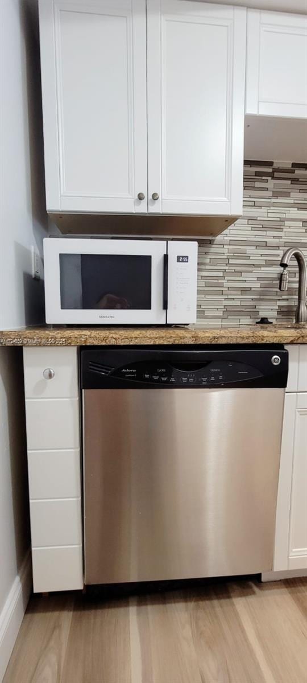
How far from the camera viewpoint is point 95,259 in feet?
3.65

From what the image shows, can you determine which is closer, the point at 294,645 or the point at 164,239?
the point at 294,645

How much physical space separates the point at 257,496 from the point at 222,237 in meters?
1.16

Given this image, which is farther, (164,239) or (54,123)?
(164,239)

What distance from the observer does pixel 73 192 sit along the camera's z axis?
47.0 inches

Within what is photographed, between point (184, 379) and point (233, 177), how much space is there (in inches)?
31.6

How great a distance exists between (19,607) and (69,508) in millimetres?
341

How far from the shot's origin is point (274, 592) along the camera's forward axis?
1.18 m

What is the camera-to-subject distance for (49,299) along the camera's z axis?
109 centimetres

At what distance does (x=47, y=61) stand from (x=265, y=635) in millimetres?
1965

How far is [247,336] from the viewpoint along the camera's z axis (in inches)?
39.7

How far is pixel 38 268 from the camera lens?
140 cm

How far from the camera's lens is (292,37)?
4.09 ft

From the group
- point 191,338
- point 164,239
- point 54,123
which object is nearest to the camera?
point 191,338

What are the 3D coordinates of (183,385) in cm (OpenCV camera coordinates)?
(9, 13, 101)

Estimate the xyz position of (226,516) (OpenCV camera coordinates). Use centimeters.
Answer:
(24, 57, 109)

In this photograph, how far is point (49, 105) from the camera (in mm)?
1147

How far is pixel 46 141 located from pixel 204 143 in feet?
1.85

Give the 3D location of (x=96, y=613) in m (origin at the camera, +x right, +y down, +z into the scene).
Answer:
(-0.18, 0.88, 1.08)

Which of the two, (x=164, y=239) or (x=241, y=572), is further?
(x=164, y=239)

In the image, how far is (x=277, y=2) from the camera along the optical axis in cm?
119

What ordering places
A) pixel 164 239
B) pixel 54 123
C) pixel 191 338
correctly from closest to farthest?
pixel 191 338
pixel 54 123
pixel 164 239

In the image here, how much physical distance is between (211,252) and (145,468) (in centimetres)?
108
